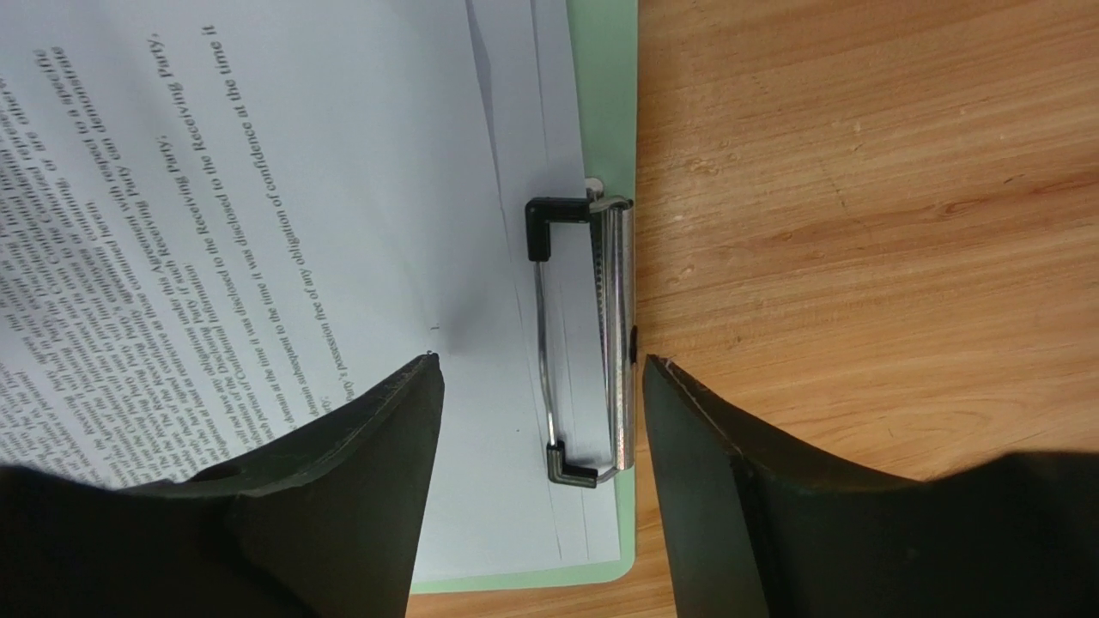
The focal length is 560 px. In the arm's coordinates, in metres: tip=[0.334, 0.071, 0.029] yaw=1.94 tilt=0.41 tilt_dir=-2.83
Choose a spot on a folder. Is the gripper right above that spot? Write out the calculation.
Folder: pixel (604, 77)
Going straight down, the gripper lands at: (539, 346)
Offset right in the picture ≈ 0.016 m
Offset up in the picture ≈ 0.072 m
Picture right, in the arm's axes = (cos(yaw), sin(yaw)) = (cos(1.94), sin(1.94)) = (-0.361, 0.933)
Picture up, in the arm's axes = (-sin(yaw), cos(yaw)) = (-0.933, -0.361)
Move = offset right × picture right + offset up × picture up = 0.016 × (-0.361, 0.933) + 0.072 × (-0.933, -0.361) = (-0.073, -0.011) m
Goal = tip + move = (0.334, 0.071) + (-0.073, -0.011) = (0.261, 0.060) m
Length of the move = √((-0.073)² + (-0.011)²) = 0.074 m
Lined up (within 0.02 m)? 0.074 ≥ 0.02, so no
